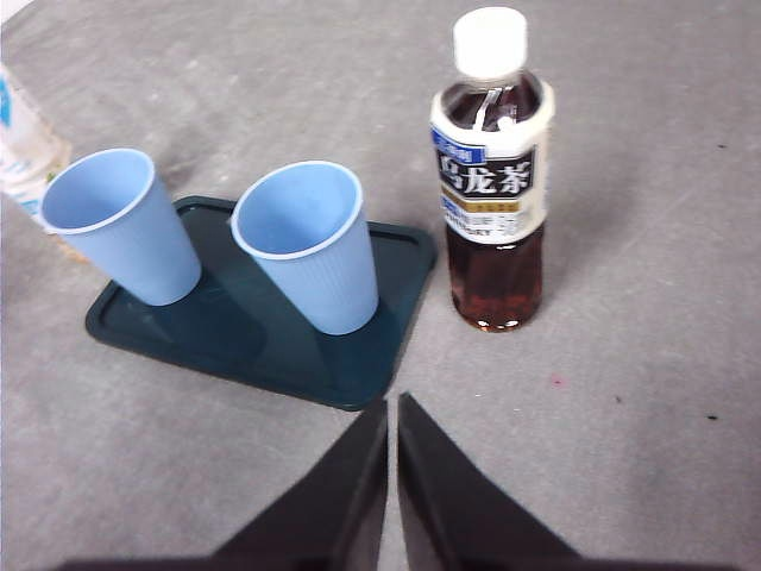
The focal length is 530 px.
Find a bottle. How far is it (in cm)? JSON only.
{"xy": [490, 119], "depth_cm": 25.5}
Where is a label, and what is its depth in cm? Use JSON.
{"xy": [492, 193], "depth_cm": 28.0}
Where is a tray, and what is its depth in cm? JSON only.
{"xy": [236, 330], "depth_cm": 41.0}
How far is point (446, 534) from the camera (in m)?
0.07
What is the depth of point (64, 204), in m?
0.39
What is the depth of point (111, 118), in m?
0.62
